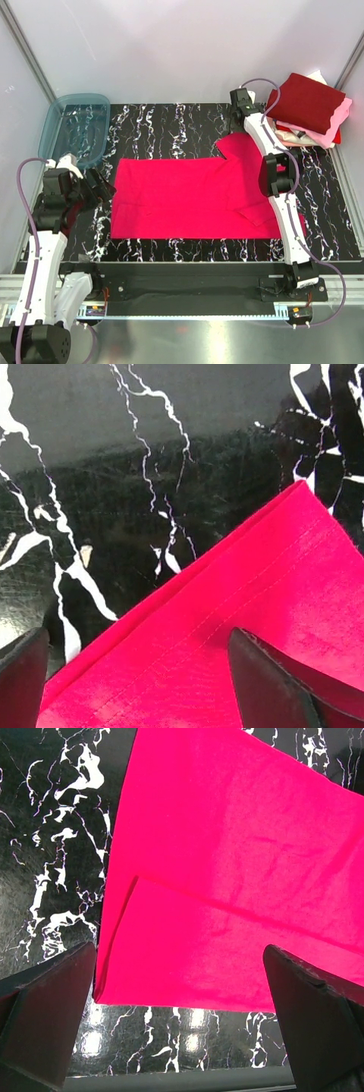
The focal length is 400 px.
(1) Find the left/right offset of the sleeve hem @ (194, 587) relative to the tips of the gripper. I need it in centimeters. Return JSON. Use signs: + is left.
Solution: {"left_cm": -2.1}
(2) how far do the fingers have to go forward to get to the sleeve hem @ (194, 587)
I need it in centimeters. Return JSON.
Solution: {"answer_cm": 1.3}
